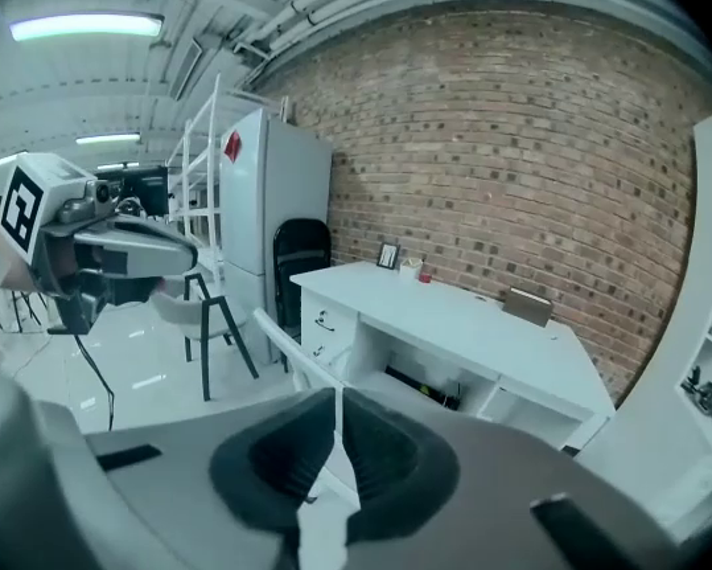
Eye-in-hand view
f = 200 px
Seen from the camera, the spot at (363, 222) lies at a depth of 48.2 inches.
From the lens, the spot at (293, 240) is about 41.9 inches away.
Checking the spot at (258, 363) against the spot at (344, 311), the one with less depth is the spot at (344, 311).
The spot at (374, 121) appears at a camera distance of 39.7 inches.
